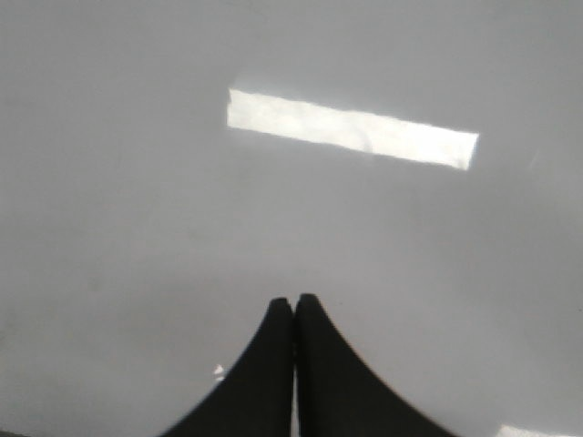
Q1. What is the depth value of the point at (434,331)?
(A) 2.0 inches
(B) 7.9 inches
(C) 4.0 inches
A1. (B) 7.9 inches

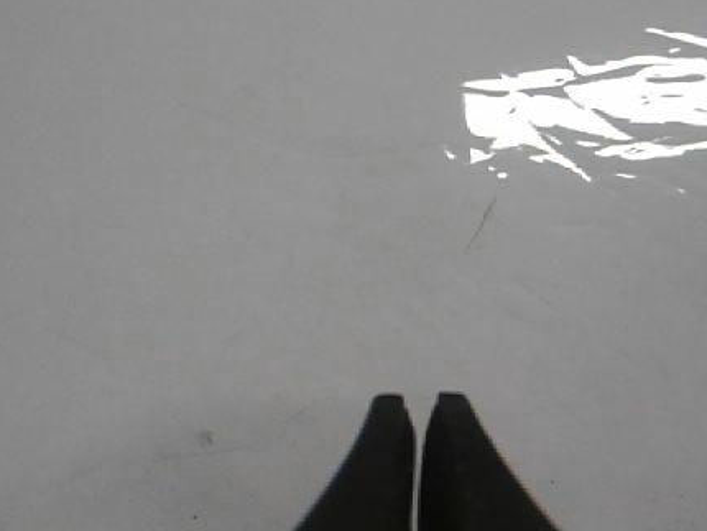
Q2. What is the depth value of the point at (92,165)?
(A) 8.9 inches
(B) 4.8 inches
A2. (A) 8.9 inches

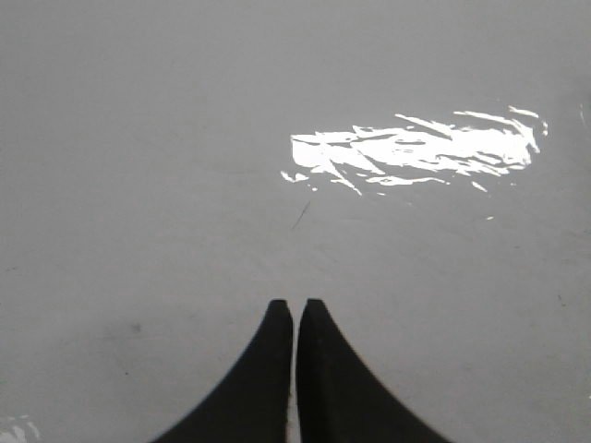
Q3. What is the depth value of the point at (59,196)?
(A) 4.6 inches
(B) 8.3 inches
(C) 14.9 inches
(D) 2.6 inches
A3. (B) 8.3 inches

